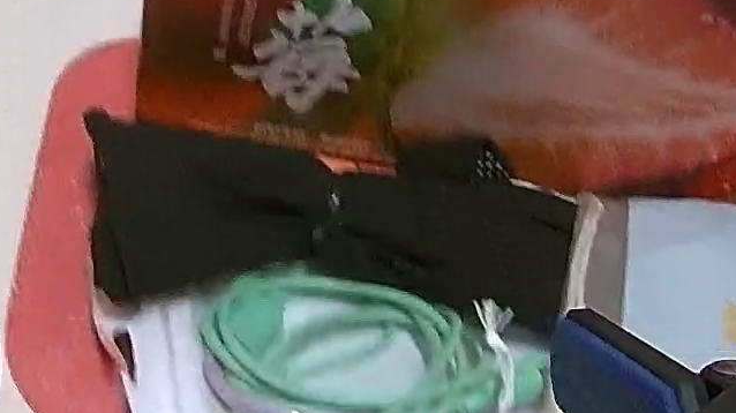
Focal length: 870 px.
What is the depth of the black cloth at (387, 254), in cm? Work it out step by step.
Real span ~ 14.8 cm
Edge pixels: (97, 205), (564, 285)
Apparent span = sqrt((564 - 97)**2 + (285 - 205)**2) = 474 px
Depth = focal length * real span / apparent span = 870 * 14.8 / 474 = 27.2 cm
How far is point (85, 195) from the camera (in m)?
0.29
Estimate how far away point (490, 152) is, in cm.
30.9
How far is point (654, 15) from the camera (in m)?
0.27
